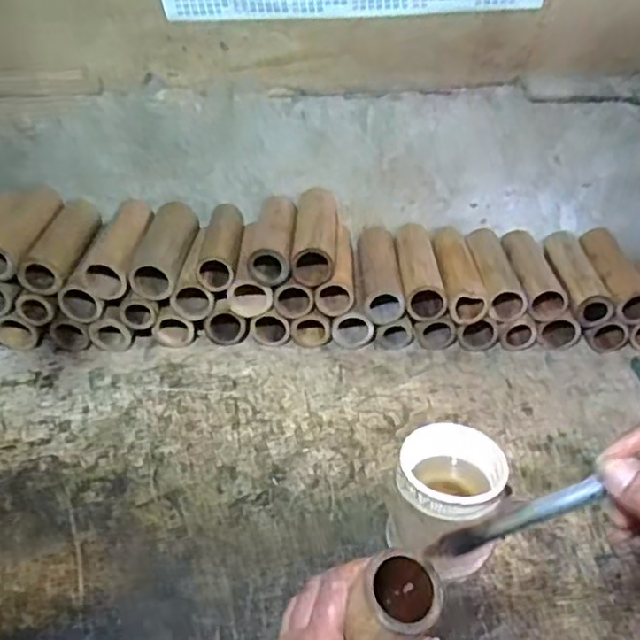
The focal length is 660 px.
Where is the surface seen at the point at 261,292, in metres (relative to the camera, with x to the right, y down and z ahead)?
(-0.077, -0.036, 0.888)

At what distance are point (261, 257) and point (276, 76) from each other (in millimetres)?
267

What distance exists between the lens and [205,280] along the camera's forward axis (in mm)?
866

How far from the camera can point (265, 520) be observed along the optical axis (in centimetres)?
68.2

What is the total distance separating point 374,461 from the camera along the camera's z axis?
2.436 feet

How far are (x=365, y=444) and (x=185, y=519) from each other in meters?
0.22

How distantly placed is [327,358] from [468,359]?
0.19 m

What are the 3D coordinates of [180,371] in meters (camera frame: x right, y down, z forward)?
(-0.185, 0.069, 0.880)

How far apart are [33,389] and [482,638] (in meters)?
0.62

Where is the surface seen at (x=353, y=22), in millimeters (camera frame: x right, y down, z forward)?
(44, -376, 862)

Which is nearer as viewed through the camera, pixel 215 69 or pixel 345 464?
pixel 345 464

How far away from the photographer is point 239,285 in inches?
34.19

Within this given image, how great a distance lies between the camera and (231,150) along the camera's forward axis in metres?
0.95

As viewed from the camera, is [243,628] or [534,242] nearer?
[243,628]

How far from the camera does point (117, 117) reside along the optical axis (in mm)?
927

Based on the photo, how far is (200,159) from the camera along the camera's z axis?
958 mm

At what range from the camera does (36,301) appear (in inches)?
34.62

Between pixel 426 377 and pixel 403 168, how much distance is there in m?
0.31

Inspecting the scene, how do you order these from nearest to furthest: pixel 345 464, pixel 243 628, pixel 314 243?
1. pixel 243 628
2. pixel 345 464
3. pixel 314 243

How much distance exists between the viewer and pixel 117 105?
92.1 cm

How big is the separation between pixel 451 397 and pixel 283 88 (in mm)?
489

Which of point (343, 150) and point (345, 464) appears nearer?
point (345, 464)

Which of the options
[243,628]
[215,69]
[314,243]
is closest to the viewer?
[243,628]
